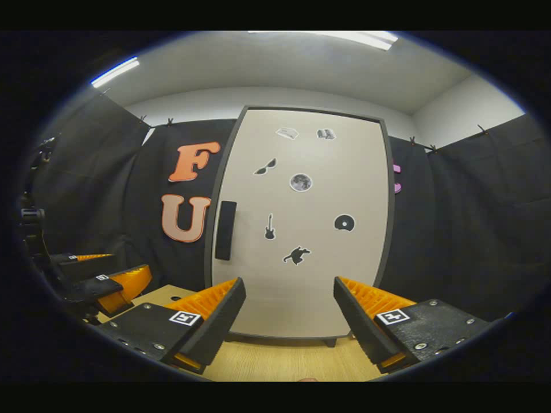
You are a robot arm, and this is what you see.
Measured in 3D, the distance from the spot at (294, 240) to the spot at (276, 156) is 19.6 cm.
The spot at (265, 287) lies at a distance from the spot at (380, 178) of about 34.7 cm.
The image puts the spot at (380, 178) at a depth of 34.0 cm.
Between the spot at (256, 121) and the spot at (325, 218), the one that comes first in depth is the spot at (325, 218).
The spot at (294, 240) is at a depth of 33.5 cm.
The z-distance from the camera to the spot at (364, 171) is 34.8 cm.
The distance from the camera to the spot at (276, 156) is 37.0 cm.
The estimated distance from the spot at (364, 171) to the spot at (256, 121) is 28.2 cm.
